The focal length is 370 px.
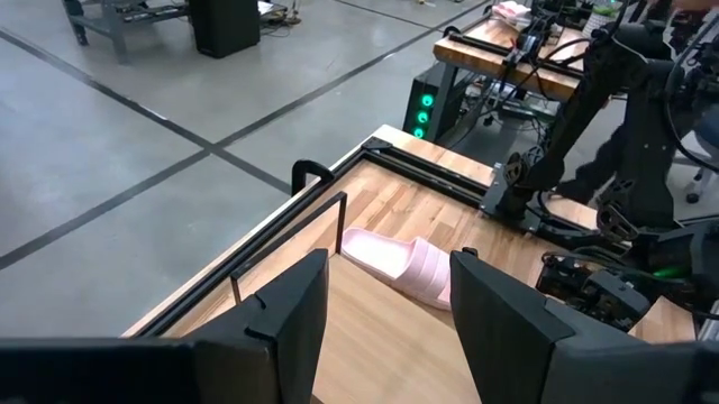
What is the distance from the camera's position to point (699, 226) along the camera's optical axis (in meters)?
0.432

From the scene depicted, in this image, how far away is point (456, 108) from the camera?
229.6cm

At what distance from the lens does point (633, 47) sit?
50.2cm

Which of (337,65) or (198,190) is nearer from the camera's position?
(198,190)

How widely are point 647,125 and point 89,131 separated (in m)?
2.853

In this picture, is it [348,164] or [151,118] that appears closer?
[348,164]

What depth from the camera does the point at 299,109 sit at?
2.837 metres

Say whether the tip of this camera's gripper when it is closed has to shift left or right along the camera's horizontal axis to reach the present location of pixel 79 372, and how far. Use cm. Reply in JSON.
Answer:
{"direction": "left", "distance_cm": 3.8}

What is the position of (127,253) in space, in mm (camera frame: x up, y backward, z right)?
(-223, -1677, -1088)

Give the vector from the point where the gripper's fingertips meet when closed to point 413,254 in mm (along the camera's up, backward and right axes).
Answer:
(-64, -506, 78)

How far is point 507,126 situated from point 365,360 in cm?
270.0

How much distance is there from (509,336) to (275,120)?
2.763m

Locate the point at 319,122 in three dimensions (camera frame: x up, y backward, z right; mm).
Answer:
(616, -2723, -314)

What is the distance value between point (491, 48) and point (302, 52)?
8.052 feet

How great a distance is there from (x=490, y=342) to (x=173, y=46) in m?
4.138

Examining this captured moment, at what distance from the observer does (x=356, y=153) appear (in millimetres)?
905

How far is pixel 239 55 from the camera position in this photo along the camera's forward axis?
3481mm

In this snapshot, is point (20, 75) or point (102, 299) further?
point (20, 75)

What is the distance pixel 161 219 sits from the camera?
1857 millimetres

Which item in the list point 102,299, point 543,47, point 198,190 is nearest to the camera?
point 102,299

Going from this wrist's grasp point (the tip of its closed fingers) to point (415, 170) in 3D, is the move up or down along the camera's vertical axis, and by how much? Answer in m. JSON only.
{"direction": "up", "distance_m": 0.104}

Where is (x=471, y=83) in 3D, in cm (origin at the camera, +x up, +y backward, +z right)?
(78.8, -234.7, 70.9)

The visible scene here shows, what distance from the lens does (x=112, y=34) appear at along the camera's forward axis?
2999mm

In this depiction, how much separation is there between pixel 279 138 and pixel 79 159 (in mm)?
1180

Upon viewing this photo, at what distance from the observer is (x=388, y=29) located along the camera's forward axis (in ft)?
14.914

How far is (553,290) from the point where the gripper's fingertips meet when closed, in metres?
0.479

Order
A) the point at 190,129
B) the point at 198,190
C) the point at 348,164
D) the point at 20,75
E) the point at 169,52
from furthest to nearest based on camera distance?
the point at 169,52
the point at 20,75
the point at 190,129
the point at 198,190
the point at 348,164
